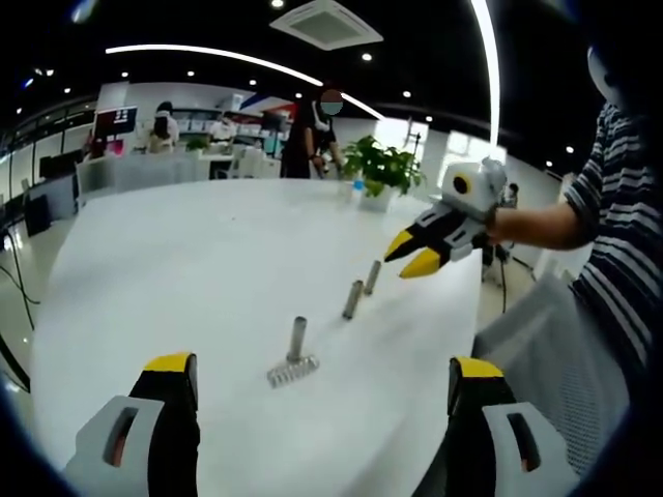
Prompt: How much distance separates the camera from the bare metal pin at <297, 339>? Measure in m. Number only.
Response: 0.191

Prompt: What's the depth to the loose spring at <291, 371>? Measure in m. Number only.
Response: 0.193

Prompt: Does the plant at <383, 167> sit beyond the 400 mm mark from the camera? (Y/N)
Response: Y.

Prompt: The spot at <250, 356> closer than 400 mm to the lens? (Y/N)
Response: Y.

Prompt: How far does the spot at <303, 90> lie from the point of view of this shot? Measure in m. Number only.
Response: 4.157

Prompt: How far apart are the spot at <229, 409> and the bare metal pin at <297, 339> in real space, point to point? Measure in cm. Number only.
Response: 9.4

